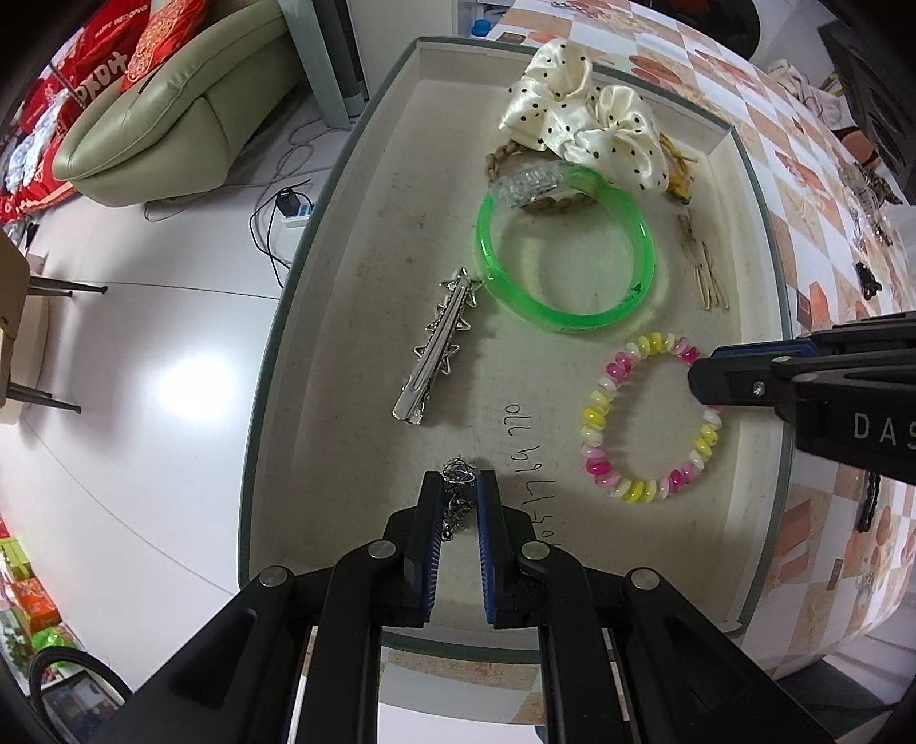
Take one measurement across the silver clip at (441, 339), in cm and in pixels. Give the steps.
Real size ≈ 6.2 cm
Opposite edges: (409, 422), (467, 272)
Size in pixels = √((467 - 409)² + (422 - 272)²) = 161 px
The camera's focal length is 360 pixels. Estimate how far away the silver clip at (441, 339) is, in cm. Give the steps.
Distance = focal length × real size / size in pixels = 360 × 6.2 / 161 = 13.9 cm
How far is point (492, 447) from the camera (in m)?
0.129
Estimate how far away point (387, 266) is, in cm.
14.0
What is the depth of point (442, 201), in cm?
14.5
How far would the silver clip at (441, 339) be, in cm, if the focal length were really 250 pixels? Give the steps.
Distance = focal length × real size / size in pixels = 250 × 6.2 / 161 = 9.6 cm
